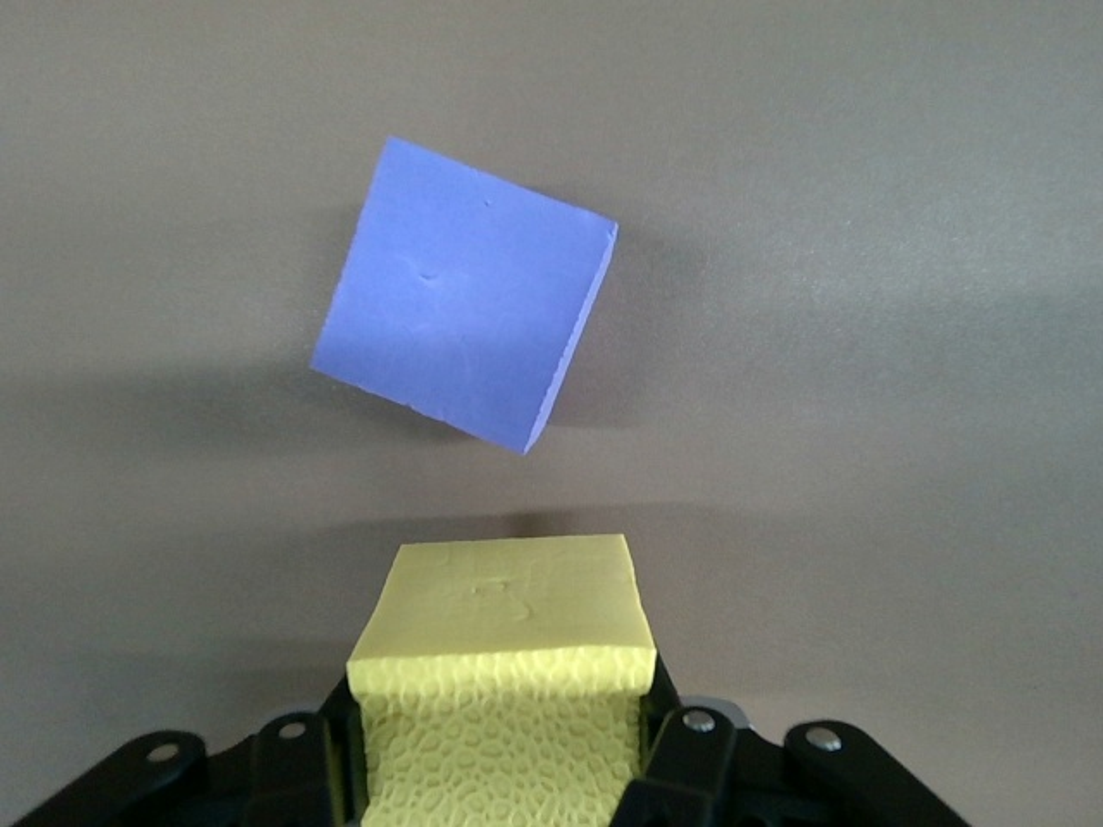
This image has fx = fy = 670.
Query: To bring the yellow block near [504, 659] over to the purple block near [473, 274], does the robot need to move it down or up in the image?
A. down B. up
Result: B
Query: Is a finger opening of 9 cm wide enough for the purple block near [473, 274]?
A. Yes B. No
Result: A
